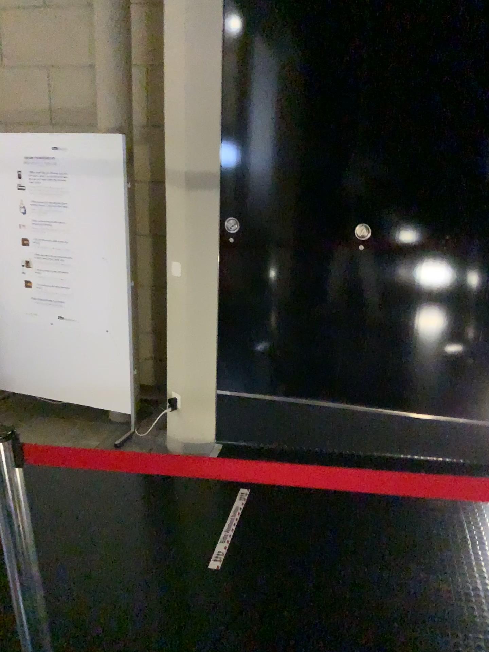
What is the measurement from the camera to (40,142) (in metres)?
3.43

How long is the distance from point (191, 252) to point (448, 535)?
1.90 meters

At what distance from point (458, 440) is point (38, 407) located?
2928 mm

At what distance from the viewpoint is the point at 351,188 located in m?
2.73

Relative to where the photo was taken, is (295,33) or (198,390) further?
(198,390)

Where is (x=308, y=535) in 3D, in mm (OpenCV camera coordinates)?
(289, 964, 2406)

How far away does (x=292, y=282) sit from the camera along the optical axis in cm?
291

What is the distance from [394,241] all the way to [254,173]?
31.6 inches

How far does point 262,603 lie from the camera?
2.03m

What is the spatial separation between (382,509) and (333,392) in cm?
67

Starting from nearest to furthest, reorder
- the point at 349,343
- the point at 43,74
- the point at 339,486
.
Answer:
1. the point at 339,486
2. the point at 349,343
3. the point at 43,74

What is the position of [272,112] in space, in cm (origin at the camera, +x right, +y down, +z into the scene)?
(15, -104, 271)

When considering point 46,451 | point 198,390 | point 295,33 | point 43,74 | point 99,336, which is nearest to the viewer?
point 46,451

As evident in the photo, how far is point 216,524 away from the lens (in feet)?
8.18

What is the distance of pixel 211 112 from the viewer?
2801 millimetres

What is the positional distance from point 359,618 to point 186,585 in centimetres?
67

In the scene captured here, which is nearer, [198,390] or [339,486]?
[339,486]

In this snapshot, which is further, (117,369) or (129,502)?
(117,369)

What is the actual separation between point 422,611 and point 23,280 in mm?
3118

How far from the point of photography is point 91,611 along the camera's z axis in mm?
2010

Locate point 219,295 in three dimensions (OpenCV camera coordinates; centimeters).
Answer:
(-14, -13, 304)

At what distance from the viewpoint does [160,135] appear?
3170 millimetres

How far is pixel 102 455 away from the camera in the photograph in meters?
1.17
